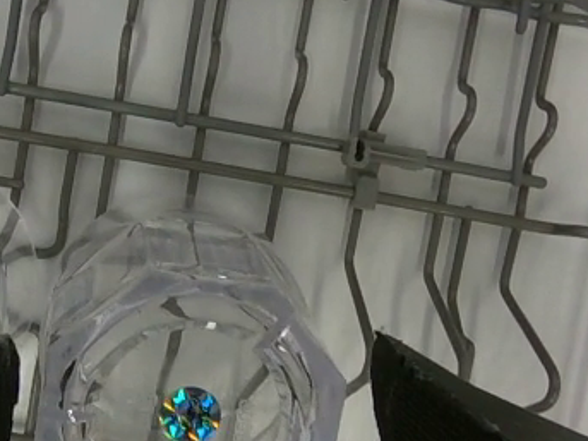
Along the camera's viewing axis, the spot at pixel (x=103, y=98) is 9 inches out.
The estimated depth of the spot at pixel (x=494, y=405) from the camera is 4 inches.
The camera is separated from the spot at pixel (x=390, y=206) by 10 inches.
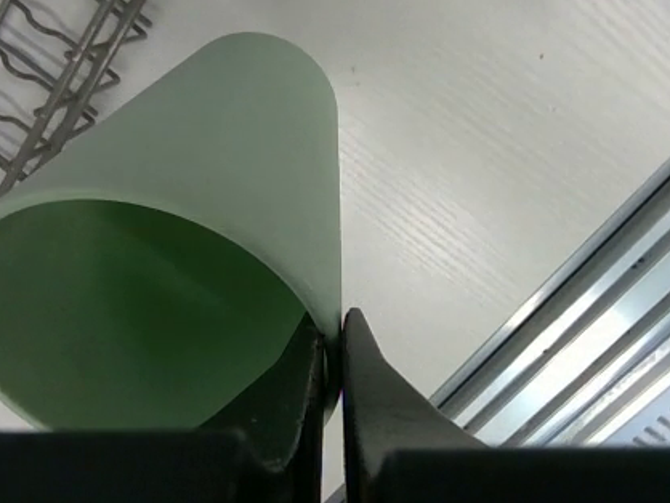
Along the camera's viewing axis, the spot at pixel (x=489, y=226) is 14 inches out.
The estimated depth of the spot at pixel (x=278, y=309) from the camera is 7 inches.
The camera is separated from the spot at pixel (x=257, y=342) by 7 inches.
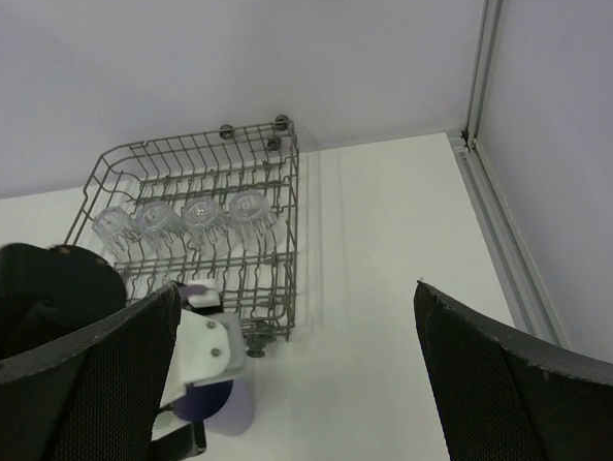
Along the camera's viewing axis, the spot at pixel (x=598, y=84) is 18 inches out.
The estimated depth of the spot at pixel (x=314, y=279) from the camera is 27 inches.
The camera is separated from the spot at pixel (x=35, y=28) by 27 inches.
